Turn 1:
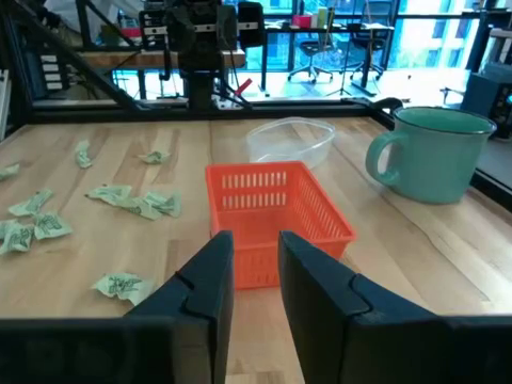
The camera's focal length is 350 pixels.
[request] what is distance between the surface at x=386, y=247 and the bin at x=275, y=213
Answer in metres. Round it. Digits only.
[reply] 0.12
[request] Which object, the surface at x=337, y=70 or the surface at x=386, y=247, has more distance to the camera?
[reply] surface at x=337, y=70
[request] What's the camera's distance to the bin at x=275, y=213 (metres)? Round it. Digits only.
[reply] 0.41
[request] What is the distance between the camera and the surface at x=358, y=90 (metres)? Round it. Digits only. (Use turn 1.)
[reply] 4.04
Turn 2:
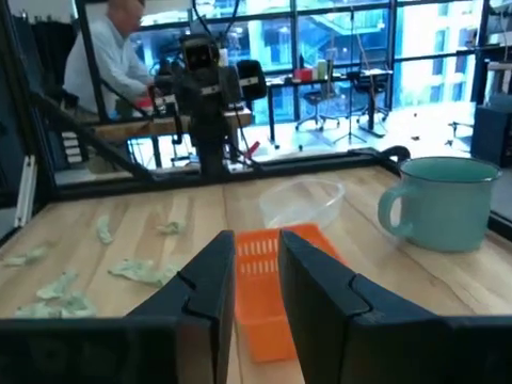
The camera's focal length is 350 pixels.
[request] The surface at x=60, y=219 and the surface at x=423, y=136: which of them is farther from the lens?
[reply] surface at x=423, y=136
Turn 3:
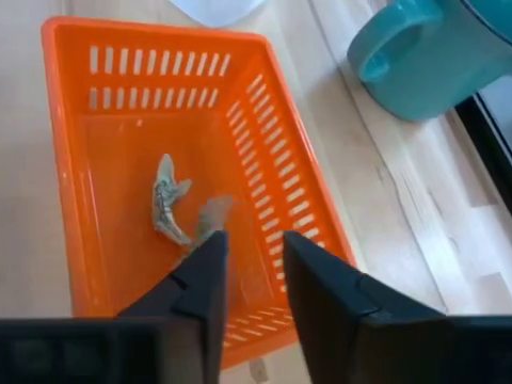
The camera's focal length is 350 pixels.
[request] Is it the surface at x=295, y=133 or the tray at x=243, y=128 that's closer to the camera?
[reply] surface at x=295, y=133
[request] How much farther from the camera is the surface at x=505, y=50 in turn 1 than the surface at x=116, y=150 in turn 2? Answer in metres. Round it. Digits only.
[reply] 2.83
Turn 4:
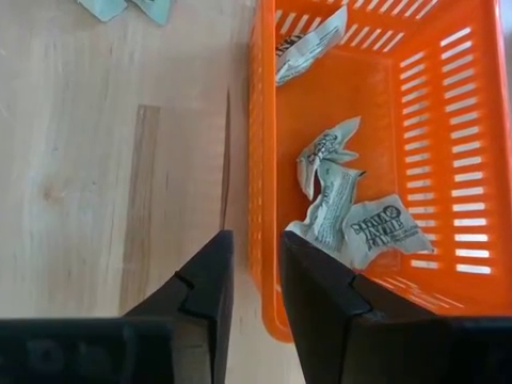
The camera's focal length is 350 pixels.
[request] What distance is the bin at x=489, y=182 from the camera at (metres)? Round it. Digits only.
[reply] 0.16
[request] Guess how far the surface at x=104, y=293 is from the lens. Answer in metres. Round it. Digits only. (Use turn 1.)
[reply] 0.28
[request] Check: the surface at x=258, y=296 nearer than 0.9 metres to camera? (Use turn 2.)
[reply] Yes
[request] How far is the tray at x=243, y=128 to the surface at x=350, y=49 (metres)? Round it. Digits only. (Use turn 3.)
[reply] 0.12
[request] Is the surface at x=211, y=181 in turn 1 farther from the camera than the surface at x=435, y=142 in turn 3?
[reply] Yes
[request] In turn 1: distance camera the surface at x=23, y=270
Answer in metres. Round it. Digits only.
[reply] 0.30
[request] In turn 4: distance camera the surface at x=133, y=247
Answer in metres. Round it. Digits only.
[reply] 0.15
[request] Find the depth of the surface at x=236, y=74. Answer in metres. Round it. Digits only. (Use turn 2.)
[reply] 0.54
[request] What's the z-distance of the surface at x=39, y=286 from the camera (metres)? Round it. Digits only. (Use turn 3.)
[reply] 0.15
